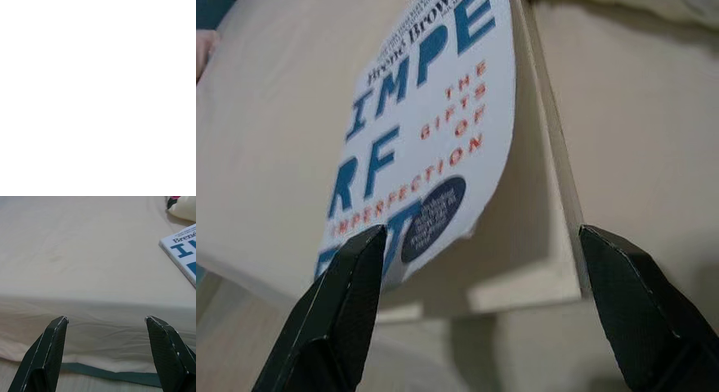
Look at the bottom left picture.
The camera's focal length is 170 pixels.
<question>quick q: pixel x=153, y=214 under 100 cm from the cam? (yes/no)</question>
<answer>yes</answer>
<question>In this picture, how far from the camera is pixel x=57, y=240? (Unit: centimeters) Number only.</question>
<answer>44.4</answer>
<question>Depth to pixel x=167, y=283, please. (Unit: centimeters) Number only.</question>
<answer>27.6</answer>
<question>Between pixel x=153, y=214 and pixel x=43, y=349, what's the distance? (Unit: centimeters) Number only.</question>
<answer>46.3</answer>
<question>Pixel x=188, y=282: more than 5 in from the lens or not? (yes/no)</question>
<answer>yes</answer>
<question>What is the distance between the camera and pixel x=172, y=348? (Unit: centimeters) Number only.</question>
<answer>7.8</answer>
